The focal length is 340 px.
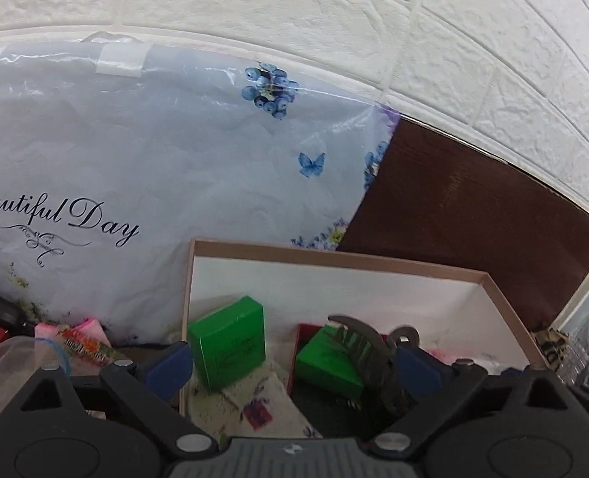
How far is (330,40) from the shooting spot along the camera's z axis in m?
0.208

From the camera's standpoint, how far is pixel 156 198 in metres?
0.214

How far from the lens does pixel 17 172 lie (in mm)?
174

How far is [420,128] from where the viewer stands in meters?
0.227

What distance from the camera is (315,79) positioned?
7.93 inches

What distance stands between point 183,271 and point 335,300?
0.429 feet

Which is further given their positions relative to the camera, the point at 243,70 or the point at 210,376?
the point at 210,376

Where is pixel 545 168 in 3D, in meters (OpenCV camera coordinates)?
(0.308, -0.093, 0.325)

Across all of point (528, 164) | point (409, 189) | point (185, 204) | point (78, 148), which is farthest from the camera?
point (528, 164)

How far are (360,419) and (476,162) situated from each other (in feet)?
0.756

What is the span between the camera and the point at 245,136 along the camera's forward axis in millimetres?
205

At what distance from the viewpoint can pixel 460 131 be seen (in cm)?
27.3

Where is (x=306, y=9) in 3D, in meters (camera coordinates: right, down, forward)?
(0.008, -0.158, 0.192)

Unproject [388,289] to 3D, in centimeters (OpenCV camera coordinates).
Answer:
(8.6, 4.6, 29.9)

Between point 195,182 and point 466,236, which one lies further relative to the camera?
point 466,236

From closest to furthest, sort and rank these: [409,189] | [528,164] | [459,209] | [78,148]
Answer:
[78,148], [409,189], [459,209], [528,164]

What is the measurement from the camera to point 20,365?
170 mm

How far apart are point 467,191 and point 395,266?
95mm

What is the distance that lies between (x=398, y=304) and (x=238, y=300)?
0.157 metres

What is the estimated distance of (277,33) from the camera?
0.651 ft

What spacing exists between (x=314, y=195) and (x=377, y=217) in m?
0.059

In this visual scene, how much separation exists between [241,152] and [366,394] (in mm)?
197

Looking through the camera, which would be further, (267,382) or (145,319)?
(145,319)
